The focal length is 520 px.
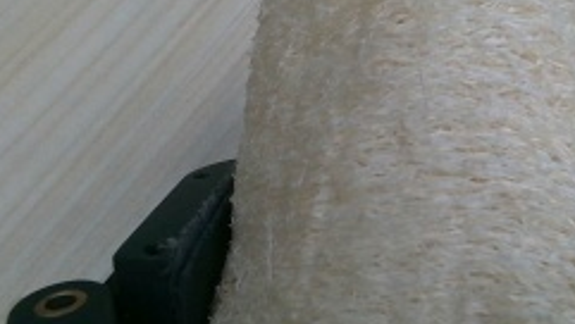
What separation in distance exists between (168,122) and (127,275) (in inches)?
2.80

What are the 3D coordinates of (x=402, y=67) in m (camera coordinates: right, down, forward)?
(0.014, -0.011, 0.061)

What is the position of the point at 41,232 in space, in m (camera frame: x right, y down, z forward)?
(-0.055, 0.016, 0.128)

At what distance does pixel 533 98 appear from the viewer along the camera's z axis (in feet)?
0.19

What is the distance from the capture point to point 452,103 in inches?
2.29

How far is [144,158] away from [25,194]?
0.03 metres

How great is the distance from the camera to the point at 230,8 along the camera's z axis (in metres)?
0.14

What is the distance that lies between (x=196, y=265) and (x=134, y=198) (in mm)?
60

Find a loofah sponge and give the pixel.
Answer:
[435, 198]

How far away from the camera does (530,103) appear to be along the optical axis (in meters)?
0.06

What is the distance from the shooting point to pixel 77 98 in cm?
14.0

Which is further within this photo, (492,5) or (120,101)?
(120,101)

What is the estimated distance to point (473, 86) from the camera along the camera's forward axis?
0.06 m

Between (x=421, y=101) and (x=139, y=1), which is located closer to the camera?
(x=421, y=101)

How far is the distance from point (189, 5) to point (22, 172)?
59mm

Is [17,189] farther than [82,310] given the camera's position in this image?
Yes

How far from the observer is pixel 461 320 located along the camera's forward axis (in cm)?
5.1

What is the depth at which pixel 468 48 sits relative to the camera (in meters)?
0.06
